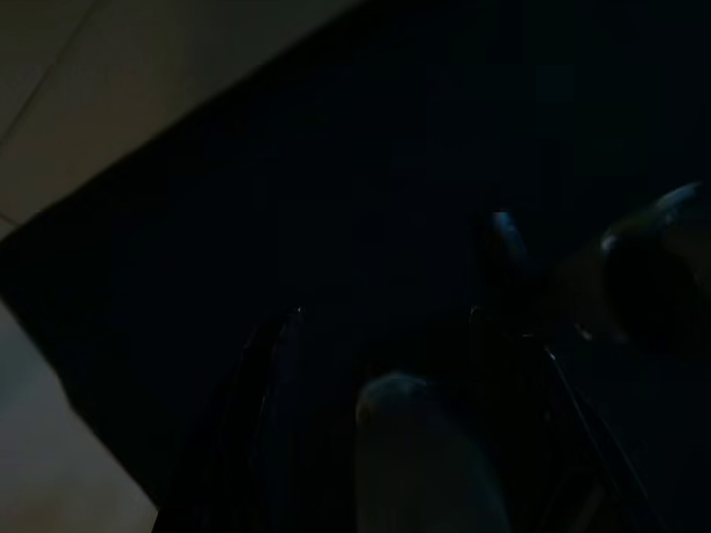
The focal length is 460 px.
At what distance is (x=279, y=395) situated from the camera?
8.2cm

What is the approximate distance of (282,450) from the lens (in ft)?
0.274

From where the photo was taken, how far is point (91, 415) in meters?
0.613

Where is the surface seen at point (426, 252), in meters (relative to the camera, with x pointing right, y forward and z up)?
(0.084, 0.545, 0.016)

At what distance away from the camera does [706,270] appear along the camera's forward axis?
0.236 m

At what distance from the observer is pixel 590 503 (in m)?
0.063

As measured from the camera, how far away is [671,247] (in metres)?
0.258

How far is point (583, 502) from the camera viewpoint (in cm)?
6.4

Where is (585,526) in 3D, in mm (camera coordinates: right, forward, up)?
(33, 64, -37)

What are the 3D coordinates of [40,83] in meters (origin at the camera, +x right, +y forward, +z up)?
(-0.451, 0.649, 0.262)

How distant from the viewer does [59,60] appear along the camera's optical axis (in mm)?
648

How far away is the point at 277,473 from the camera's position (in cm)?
8.0
